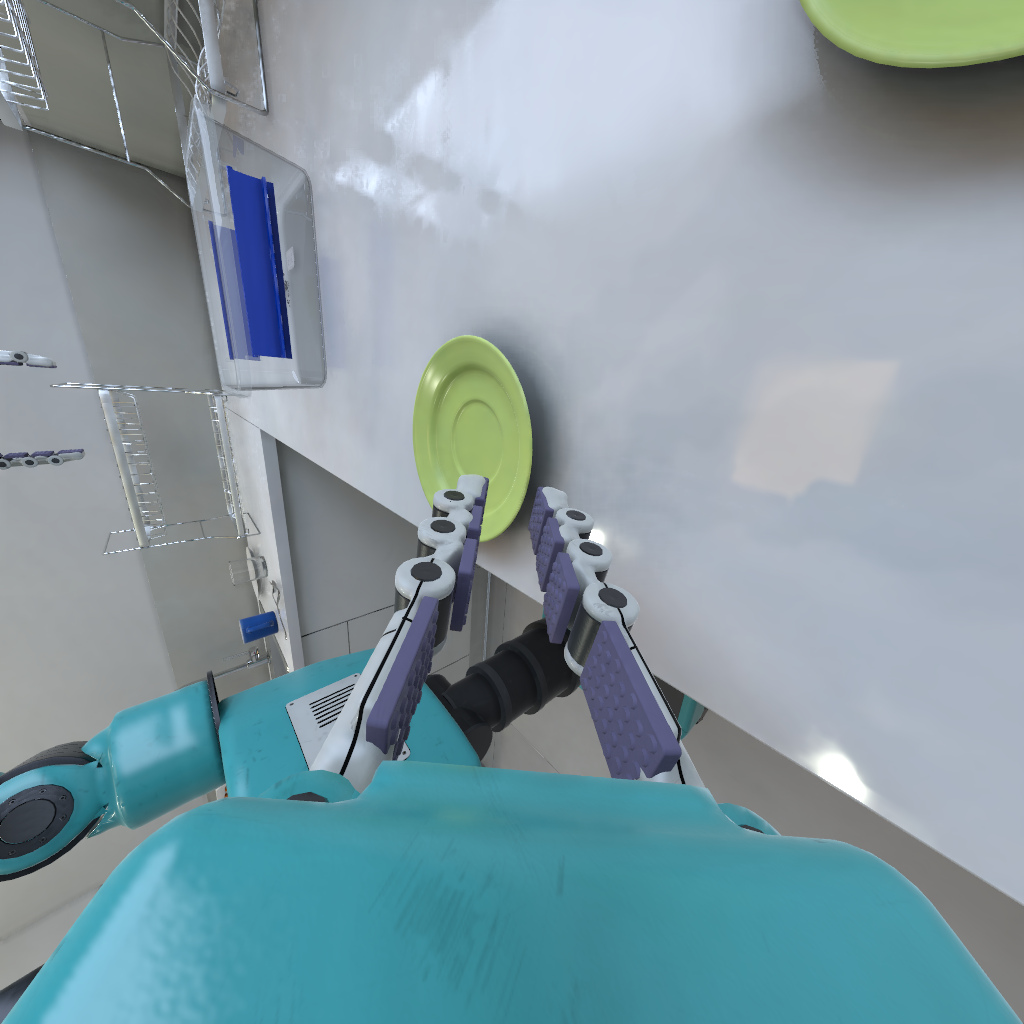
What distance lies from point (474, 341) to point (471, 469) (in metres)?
0.082

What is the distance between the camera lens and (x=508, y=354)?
0.215 meters

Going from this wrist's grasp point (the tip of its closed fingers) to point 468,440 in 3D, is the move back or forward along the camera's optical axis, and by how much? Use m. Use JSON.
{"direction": "forward", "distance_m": 0.100}

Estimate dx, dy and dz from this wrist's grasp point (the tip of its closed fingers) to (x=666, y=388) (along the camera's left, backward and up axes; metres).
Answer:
(-0.065, -0.001, 0.056)

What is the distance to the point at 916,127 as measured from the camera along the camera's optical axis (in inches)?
3.68

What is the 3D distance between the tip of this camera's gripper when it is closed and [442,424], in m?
0.144

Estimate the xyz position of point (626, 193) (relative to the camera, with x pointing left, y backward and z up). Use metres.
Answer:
(-0.047, -0.150, 0.132)

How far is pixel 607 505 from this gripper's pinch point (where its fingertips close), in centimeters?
5.8

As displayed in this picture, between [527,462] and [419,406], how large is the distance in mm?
119

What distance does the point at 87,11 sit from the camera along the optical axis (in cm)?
61.0

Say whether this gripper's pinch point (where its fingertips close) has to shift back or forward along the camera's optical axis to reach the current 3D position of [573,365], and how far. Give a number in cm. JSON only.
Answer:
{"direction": "forward", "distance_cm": 3.3}

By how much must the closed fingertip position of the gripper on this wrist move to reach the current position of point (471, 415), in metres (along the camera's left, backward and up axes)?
(0.026, -0.093, 0.070)

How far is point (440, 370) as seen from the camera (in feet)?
0.800

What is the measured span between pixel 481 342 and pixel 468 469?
0.277 ft

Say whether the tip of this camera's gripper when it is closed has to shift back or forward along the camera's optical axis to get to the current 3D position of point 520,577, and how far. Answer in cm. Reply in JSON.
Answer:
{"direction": "forward", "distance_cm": 9.0}

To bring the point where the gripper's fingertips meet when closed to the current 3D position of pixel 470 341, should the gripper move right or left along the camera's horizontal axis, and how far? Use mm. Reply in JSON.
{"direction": "left", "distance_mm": 23}

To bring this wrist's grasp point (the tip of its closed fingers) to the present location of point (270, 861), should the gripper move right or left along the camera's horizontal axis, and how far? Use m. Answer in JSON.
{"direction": "left", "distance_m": 0.020}

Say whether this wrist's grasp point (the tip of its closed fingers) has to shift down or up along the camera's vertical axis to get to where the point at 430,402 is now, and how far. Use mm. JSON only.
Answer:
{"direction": "up", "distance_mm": 84}

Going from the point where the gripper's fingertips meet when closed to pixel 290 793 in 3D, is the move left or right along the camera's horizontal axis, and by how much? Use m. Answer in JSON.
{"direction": "left", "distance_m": 0.028}

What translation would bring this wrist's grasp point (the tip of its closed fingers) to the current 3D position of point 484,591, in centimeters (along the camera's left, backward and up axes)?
(13.1, -157.7, -37.5)
